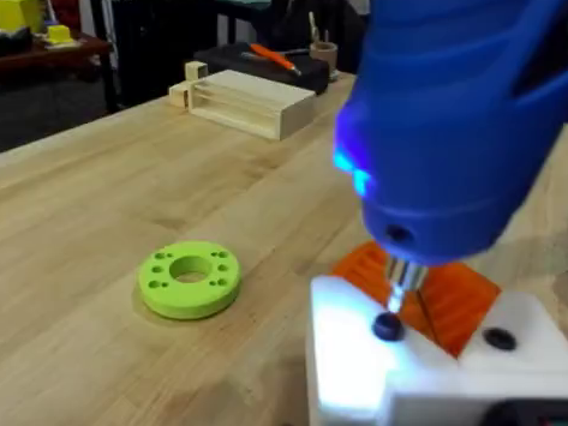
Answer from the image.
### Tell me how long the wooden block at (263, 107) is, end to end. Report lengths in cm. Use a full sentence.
Measured along its longest side, the wooden block at (263, 107) is about 21.2 cm.

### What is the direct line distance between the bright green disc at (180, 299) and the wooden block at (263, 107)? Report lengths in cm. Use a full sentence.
The straight-line distance between the bright green disc at (180, 299) and the wooden block at (263, 107) is 39.4 cm.

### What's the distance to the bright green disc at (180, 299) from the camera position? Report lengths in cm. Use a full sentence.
The z-distance from the camera to the bright green disc at (180, 299) is 35.8 cm.

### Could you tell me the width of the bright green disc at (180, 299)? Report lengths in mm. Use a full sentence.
A gripper closing on the bright green disc at (180, 299) needs an opening of about 85 mm.

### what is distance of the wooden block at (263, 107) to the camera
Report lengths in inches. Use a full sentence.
The z-distance from the camera to the wooden block at (263, 107) is 26.4 in.

